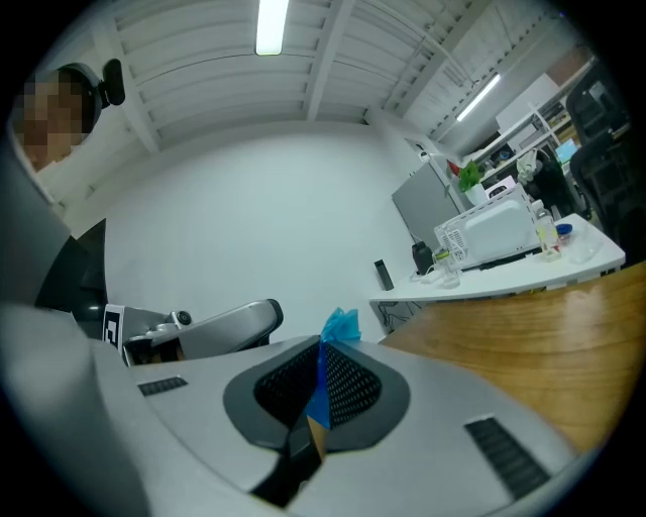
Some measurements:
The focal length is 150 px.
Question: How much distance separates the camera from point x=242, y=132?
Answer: ~44.7 in

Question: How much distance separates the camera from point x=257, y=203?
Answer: ~39.4 in

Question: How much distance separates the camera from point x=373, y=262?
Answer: ~43.8 in

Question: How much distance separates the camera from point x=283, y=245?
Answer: ~38.3 in

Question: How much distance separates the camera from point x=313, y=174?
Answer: ~46.6 in

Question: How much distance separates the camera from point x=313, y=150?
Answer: ~49.5 in

